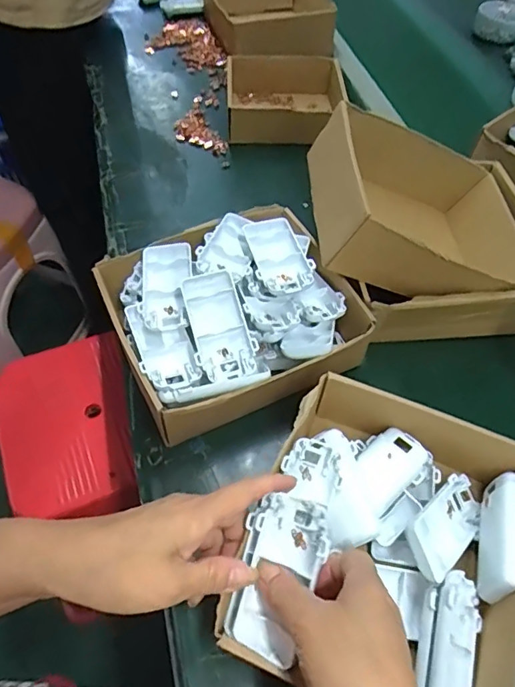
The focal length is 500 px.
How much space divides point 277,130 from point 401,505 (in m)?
0.519

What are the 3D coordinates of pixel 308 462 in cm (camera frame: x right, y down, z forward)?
(4.0, 9.3, 39.3)

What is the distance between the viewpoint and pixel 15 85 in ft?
3.460

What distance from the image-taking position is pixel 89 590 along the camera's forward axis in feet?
0.907

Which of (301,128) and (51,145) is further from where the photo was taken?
(51,145)

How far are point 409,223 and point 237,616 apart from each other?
1.509ft

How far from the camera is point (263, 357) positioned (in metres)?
0.450

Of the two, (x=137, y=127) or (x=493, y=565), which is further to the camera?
(x=137, y=127)

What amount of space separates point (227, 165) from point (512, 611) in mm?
577

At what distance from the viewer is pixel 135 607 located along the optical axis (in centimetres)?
28.3

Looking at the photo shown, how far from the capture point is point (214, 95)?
2.505 feet

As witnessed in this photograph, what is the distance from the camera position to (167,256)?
474 millimetres

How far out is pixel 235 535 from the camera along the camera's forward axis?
0.349 m

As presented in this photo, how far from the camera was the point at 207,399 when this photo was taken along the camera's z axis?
406mm

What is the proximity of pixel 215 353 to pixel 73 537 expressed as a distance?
183 millimetres

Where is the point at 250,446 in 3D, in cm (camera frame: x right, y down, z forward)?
(-0.7, 9.6, 47.2)

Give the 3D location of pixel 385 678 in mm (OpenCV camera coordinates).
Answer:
(60, 156, 235)

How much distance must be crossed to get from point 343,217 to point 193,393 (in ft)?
0.650

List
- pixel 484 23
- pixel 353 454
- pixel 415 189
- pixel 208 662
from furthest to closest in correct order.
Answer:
pixel 484 23 > pixel 415 189 > pixel 353 454 > pixel 208 662

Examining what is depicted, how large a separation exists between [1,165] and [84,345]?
88.1cm

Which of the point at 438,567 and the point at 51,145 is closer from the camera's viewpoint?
the point at 438,567

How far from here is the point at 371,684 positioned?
0.233 m

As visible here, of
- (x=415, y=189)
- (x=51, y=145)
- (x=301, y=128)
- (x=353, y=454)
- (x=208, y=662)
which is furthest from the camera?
(x=51, y=145)
